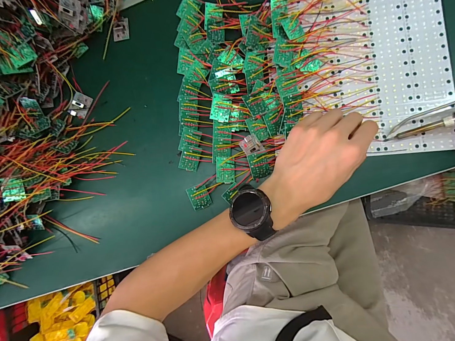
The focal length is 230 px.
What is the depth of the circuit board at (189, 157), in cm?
32.2
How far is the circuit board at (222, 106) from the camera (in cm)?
30.7
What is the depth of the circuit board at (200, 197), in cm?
31.3
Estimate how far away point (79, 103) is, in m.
0.354
